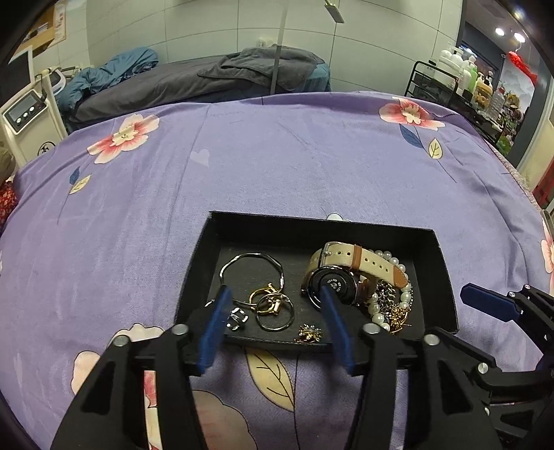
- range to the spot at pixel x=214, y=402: 4.4 in
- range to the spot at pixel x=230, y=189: 9.3 in
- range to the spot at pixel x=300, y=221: 6.3 in
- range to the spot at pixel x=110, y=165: 10.4 in
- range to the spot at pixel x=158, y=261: 7.0 in
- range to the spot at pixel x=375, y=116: 14.2 in
